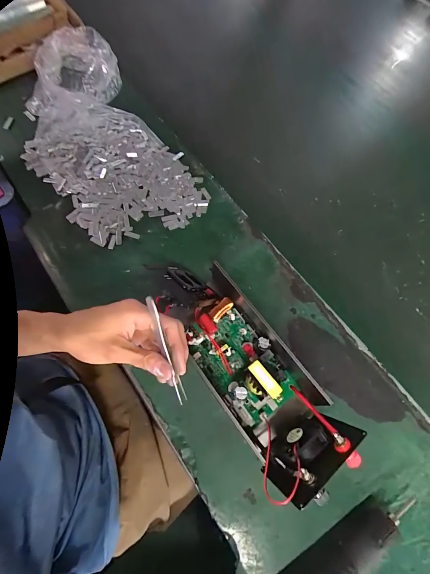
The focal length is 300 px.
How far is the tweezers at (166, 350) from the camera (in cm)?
30.5
